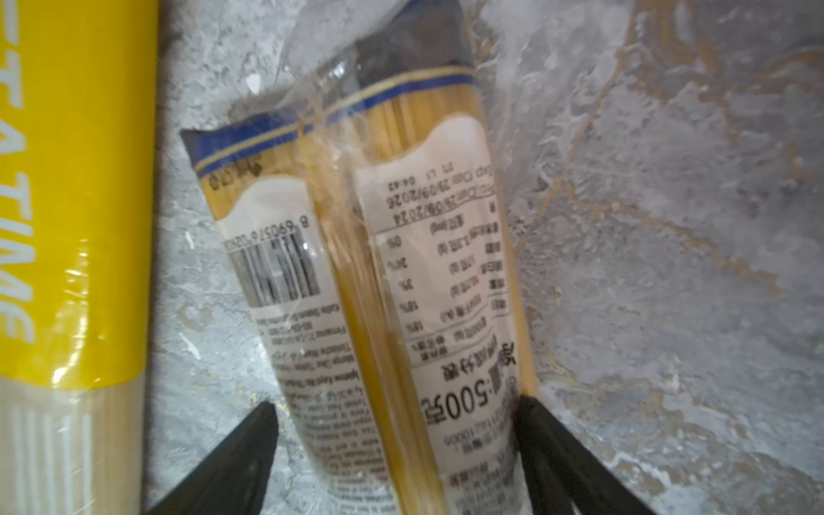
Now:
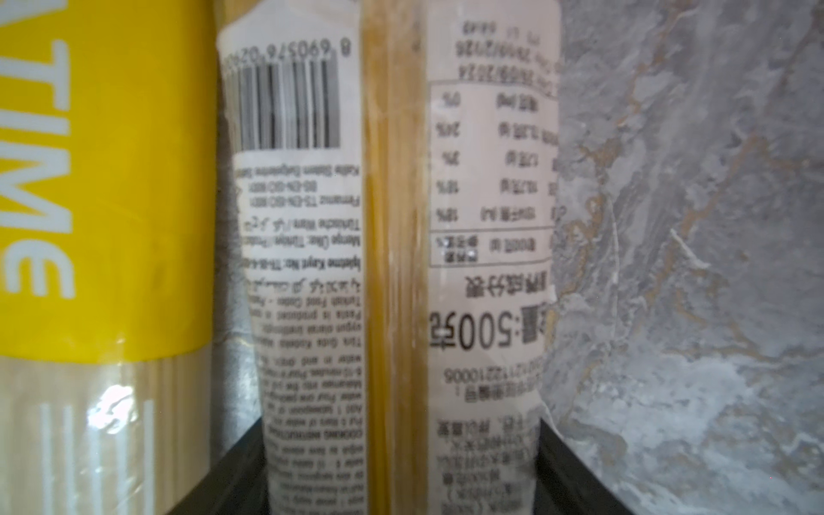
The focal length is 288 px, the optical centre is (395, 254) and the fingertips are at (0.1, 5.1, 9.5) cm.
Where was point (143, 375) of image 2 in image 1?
[83, 399]
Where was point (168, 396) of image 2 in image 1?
[102, 413]
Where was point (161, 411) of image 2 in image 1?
[97, 422]
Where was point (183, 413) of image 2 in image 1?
[114, 422]
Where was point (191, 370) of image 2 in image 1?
[120, 396]
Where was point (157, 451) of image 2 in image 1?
[93, 446]
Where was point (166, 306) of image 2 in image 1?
[102, 351]
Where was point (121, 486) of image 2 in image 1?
[67, 467]
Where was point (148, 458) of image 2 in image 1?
[86, 451]
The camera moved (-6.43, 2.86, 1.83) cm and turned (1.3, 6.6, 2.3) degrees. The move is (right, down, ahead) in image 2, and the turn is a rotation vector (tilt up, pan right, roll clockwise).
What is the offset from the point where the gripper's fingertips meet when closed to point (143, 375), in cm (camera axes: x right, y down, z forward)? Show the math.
In image 1: (83, 399)
Lens distortion: small
Corrected for the turn = (83, 399) rotated by (-1.3, -6.6, -2.3) degrees = (3, 445)
Shift in x = 3 - 143 = -140 px
Pixels from centre = 3 - 395 = -392 px
Depth = (focal length * move right - pixels from centre * move ahead) / shift = (288 * (-6.43) - (-392) * 1.83) / (-140) = (-1851.84 - (-717.36)) / (-140) = -1134.48 / (-140) = 8.1 cm
Right of the camera ~ -7.1 cm
Down from the camera ~ 3.2 cm
From the fingertips = (right, down, depth) - fingertips = (-7.1, 3.2, 8.1) - (0.1, 5.1, 9.5) = (-7.2, -1.9, -1.4) cm
Between the fingers? no
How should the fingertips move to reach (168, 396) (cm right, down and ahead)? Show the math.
In image 1: (102, 413)
Lens distortion: small
Corrected for the turn = (102, 413) rotated by (-1.3, -6.6, -2.3) degrees = (28, 459)
Shift in x = 28 - 168 = -140 px
Pixels from centre = 28 - 395 = -367 px
Depth = (focal length * move right - pixels from centre * move ahead) / shift = (288 * (-6.43) - (-367) * 1.83) / (-140) = (-1851.84 - (-671.61)) / (-140) = -1180.23 / (-140) = 8.4 cm
Right of the camera ~ -6.6 cm
Down from the camera ~ 3.9 cm
From the fingertips = (right, down, depth) - fingertips = (-6.6, 3.9, 8.4) - (0.1, 5.1, 9.5) = (-6.7, -1.2, -1.1) cm
Between the fingers? no
